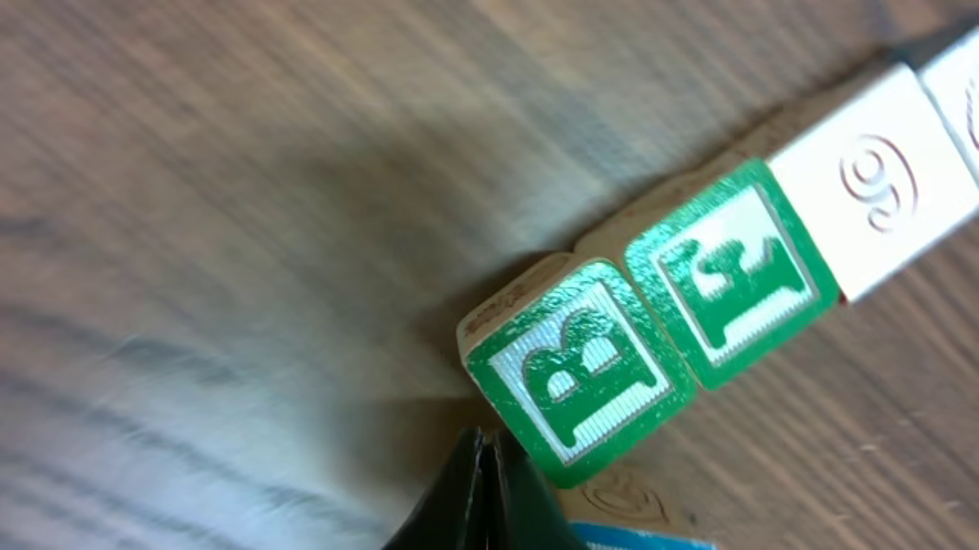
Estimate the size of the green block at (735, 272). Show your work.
Physical size ≈ 2.9 cm
Endpoints: (663, 321), (804, 226)
Size in pixels = √((804 - 663)² + (321 - 226)²) = 170 px
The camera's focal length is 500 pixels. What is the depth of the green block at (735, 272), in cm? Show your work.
Depth = focal length × physical size / size in pixels = 500 × 2.9 / 170 = 8.5 cm
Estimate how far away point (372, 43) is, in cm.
10.4
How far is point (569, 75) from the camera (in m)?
0.108
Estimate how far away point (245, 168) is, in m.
0.103
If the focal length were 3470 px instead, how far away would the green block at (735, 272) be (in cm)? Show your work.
Depth = focal length × physical size / size in pixels = 3470 × 2.9 / 170 = 59.2 cm
